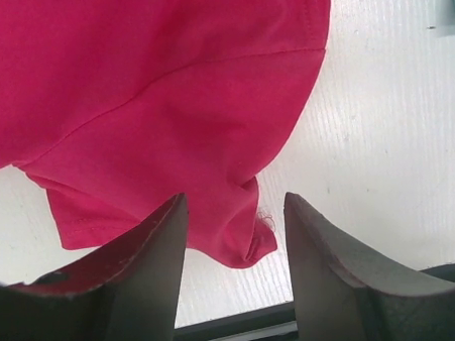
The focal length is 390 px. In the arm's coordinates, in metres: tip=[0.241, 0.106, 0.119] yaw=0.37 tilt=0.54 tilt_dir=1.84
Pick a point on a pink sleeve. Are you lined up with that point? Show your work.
Pink sleeve: pixel (204, 128)
Spot straight below the gripper: (227, 133)
Offset right in the picture ≈ -0.014 m
Offset up in the picture ≈ 0.003 m
Picture right, in the arm's axes = (cos(yaw), sin(yaw)) = (cos(0.37), sin(0.37)) = (0.932, 0.362)
Picture up, in the arm's axes = (-sin(yaw), cos(yaw)) = (-0.362, 0.932)
Move = offset right × picture right + offset up × picture up = -0.014 × (0.932, 0.362) + 0.003 × (-0.362, 0.932) = (-0.014, -0.002) m
Target = tip + move = (0.241, 0.106) + (-0.014, -0.002) = (0.227, 0.104) m
Length of the move = √((-0.014)² + (-0.002)²) = 0.014 m
Lined up (within 0.02 m)? 0.014 < 0.02, so yes
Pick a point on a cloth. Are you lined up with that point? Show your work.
Cloth: pixel (128, 55)
Spot straight below the gripper: (227, 133)
Offset right in the picture ≈ -0.055 m
Offset up in the picture ≈ 0.047 m
Picture right, in the arm's axes = (cos(yaw), sin(yaw)) = (cos(0.37), sin(0.37)) = (0.932, 0.362)
Picture up, in the arm's axes = (-sin(yaw), cos(yaw)) = (-0.362, 0.932)
Move = offset right × picture right + offset up × picture up = -0.055 × (0.932, 0.362) + 0.047 × (-0.362, 0.932) = (-0.068, 0.024) m
Target = tip + move = (0.241, 0.106) + (-0.068, 0.024) = (0.173, 0.130) m
Length of the move = √((-0.068)² + 0.024²) = 0.072 m
Lined up (within 0.02 m)? 0.072 ≥ 0.02, so no
